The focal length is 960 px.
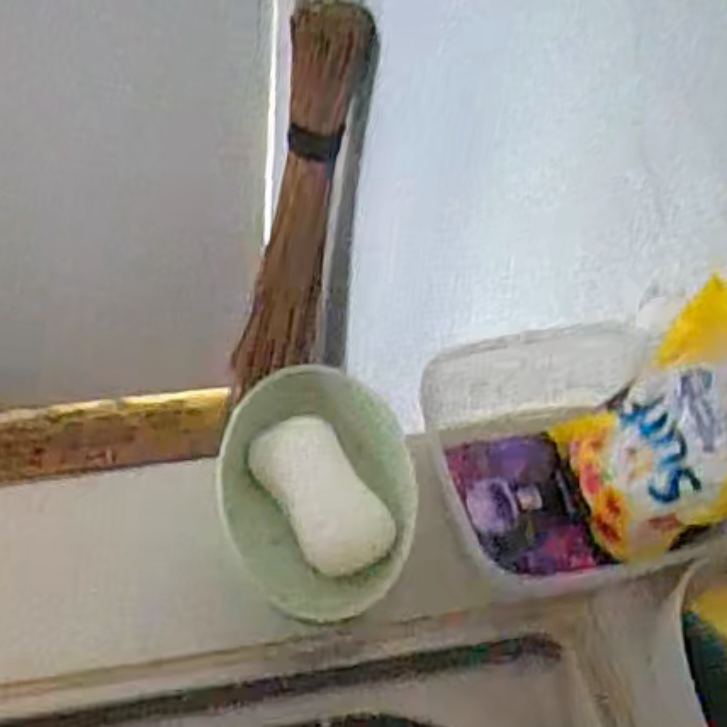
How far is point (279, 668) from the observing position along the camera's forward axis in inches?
16.82

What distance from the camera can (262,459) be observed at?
1.460ft

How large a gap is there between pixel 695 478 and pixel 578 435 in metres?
0.072

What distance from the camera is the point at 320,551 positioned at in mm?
426

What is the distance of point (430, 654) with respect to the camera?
1.457 ft

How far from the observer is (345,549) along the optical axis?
42.7 centimetres

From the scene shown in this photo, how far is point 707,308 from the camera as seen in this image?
0.427 metres

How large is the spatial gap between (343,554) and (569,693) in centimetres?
12.3

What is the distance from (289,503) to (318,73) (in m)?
0.187

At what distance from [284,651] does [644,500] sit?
0.176m

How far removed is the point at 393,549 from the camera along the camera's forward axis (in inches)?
16.81

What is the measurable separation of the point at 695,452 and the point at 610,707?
0.396ft

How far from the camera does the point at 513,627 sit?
0.450 metres

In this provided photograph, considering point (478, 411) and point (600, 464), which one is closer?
point (600, 464)

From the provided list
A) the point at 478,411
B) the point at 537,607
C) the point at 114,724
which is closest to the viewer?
the point at 114,724

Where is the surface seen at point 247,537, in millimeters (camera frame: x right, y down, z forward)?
(-53, 80, 436)

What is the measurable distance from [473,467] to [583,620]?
9.3 cm

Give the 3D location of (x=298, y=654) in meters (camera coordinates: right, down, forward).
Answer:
(-0.030, 0.132, 0.430)

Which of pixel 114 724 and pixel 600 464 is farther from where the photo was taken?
pixel 600 464

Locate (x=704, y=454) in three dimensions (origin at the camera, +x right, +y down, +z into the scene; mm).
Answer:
(145, 39, 418)

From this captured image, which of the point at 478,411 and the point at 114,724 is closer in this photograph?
the point at 114,724

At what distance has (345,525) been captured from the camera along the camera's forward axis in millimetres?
433

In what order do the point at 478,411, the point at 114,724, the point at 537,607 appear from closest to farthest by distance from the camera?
the point at 114,724 → the point at 537,607 → the point at 478,411
